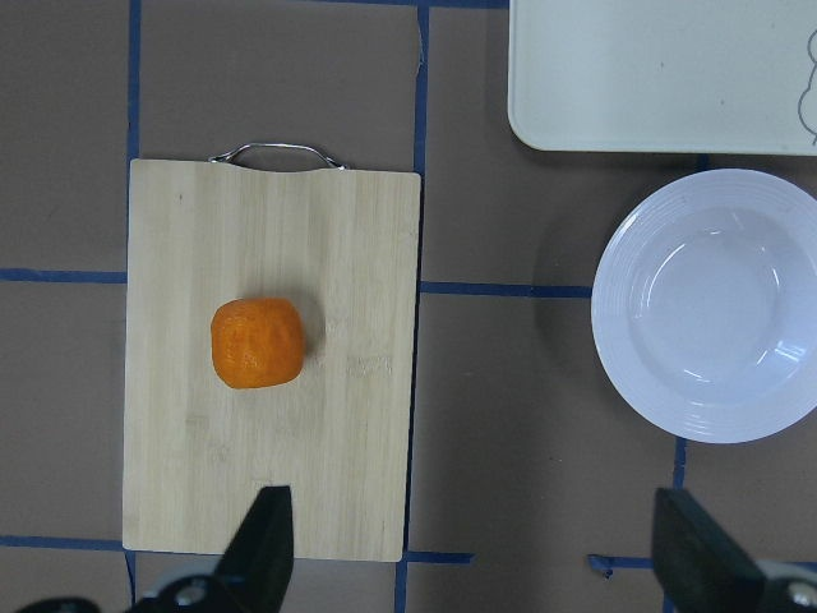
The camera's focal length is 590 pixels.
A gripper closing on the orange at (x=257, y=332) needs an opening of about 7.0 cm.
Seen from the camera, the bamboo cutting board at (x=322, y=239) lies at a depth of 50.4 cm.
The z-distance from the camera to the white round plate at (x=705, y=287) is 50.7 cm.
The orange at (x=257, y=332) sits 44.9 cm from the camera.
